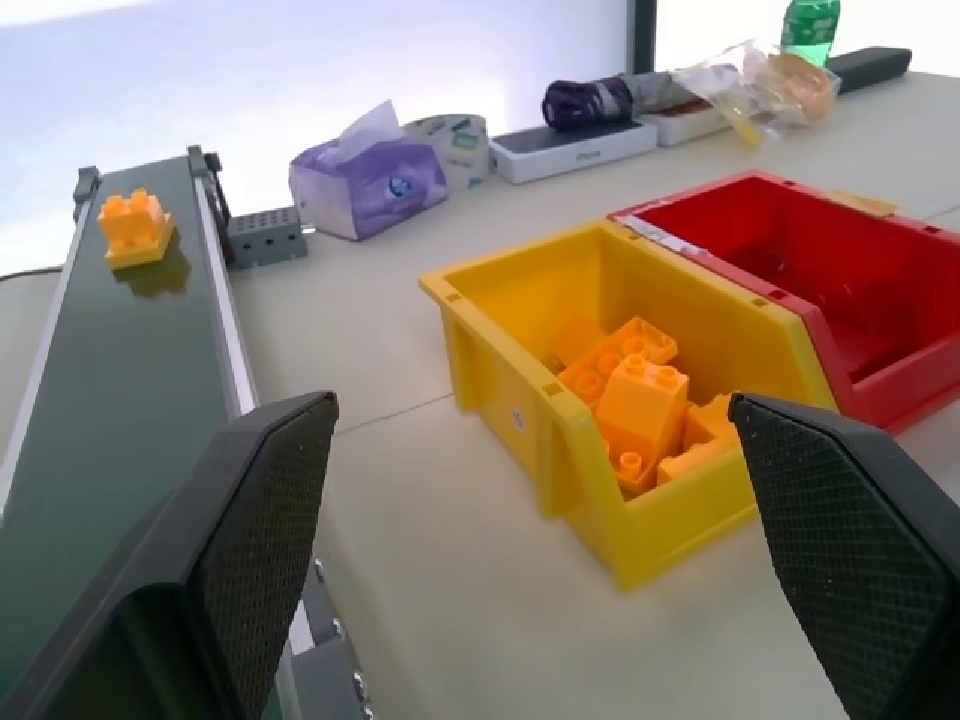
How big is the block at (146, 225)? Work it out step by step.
Physical size ≈ 4.5 cm
Edge pixels: (104, 234), (171, 220)
Size in pixels = √((171 − 104)² + (234 − 220)²) = 68 px
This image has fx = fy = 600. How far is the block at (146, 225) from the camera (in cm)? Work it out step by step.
Depth = focal length × physical size / size in pixels = 600 × 4.5 / 68 = 39.7 cm
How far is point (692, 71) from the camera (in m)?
0.65
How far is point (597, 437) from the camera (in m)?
0.21
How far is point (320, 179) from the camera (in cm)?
53.5
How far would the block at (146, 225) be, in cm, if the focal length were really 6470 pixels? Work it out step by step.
Depth = focal length × physical size / size in pixels = 6470 × 4.5 / 68 = 428.2 cm
